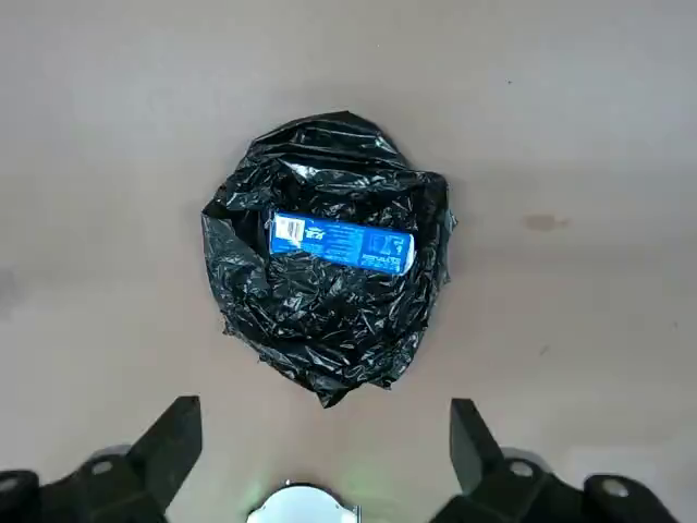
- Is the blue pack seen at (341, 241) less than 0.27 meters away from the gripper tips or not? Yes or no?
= no
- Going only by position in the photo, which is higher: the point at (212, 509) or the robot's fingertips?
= the robot's fingertips
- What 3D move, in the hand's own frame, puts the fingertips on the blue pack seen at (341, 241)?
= 0.010 meters to the left, then 0.035 meters up, then 0.384 meters forward
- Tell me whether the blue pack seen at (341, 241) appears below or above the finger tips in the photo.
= above
